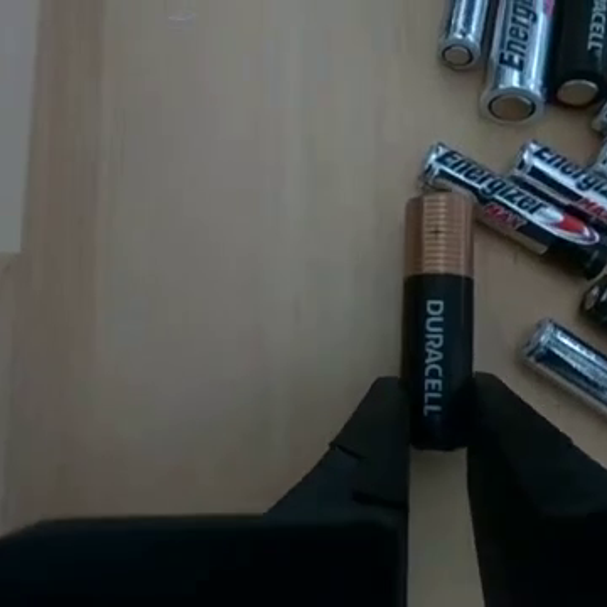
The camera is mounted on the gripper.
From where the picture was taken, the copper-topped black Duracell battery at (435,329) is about 0.10 m away.
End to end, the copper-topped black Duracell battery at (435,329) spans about 0.05 m.
